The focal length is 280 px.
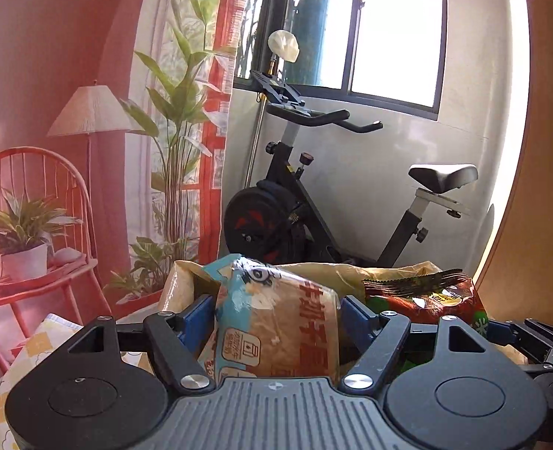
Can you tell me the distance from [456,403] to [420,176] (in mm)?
869

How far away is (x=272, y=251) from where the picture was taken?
121.7cm

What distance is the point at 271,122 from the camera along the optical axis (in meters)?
1.415

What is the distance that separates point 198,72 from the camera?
28.63 inches

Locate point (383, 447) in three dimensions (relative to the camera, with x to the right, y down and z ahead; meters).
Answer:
(0.020, 0.041, 0.037)

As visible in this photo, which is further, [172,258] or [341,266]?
[172,258]

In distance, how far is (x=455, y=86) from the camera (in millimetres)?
835

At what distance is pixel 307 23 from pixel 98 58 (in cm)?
129.4

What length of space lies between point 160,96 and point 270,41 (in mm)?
937

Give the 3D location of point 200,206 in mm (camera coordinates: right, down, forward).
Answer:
(-261, -64, 929)

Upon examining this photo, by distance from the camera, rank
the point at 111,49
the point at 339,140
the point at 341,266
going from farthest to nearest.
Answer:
the point at 339,140
the point at 111,49
the point at 341,266

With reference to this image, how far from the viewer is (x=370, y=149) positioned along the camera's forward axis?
3.674 feet

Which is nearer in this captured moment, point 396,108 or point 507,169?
point 507,169

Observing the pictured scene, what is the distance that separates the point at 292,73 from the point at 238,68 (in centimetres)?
30.9

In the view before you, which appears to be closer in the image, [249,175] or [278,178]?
[278,178]

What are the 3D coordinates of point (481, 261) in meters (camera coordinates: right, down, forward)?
(0.471, 0.080, 0.506)

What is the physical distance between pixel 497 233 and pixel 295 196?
782 mm

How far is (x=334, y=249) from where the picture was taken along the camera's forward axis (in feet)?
3.049

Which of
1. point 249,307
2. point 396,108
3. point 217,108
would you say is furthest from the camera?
point 396,108

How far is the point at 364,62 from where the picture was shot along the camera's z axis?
1.175m

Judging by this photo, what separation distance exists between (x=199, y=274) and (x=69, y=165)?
1.742ft

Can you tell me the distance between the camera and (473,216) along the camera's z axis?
89.8cm

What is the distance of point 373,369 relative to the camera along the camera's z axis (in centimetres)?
6.3
